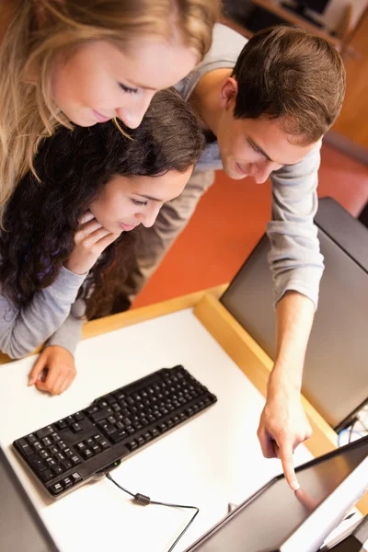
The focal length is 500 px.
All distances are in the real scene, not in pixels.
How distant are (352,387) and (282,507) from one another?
0.39m

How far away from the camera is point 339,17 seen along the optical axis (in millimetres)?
4332

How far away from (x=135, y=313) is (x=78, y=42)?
0.64m

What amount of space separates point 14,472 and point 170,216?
938 mm

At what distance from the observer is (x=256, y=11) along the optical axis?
4055 mm

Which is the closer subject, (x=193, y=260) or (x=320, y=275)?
(x=320, y=275)

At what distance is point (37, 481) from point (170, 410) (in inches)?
10.1

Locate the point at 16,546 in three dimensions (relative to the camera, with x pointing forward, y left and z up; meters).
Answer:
(0.61, 0.21, -0.33)

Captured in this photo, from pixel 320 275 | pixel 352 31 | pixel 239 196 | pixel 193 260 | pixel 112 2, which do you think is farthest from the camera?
pixel 352 31

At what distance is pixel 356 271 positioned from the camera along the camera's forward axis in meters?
0.96

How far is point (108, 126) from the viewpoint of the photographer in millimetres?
709

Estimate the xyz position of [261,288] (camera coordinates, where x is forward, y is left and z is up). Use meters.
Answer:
(1.11, -0.17, -0.03)

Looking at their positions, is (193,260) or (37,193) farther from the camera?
(193,260)

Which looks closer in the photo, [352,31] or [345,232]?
[345,232]

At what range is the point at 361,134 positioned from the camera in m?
4.15

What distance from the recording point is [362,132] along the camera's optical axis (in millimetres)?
4141

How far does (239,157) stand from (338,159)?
135 inches

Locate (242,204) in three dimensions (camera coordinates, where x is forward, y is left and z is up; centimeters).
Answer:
(290, -34, 42)

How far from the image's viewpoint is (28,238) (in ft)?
2.67

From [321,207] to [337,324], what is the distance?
0.90ft

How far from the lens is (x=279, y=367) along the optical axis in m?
0.91

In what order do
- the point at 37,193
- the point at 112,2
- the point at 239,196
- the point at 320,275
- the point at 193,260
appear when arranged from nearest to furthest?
the point at 112,2 < the point at 37,193 < the point at 320,275 < the point at 193,260 < the point at 239,196

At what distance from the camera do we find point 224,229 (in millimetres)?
2643
